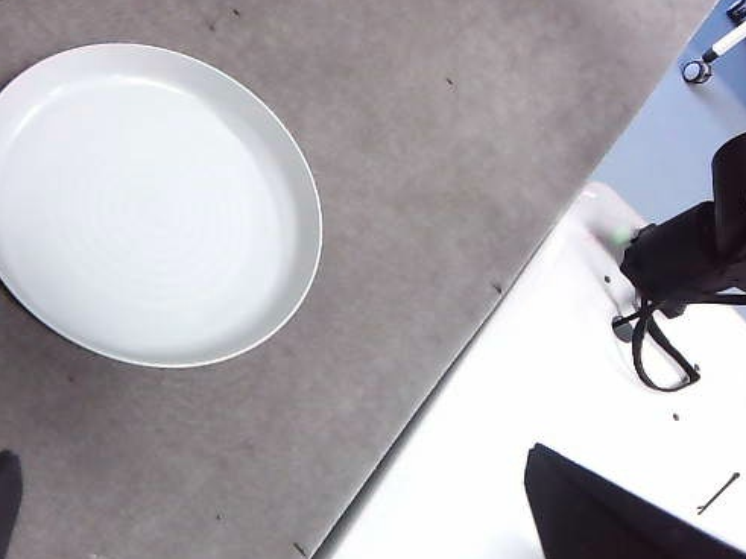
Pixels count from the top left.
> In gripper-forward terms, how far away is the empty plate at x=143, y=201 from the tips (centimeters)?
approx. 26.6cm
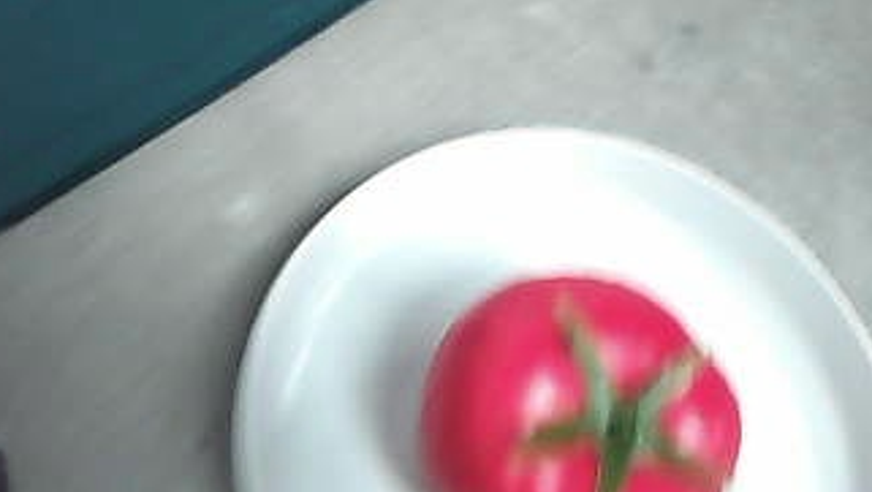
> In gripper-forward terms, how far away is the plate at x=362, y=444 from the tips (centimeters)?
approx. 18.1cm
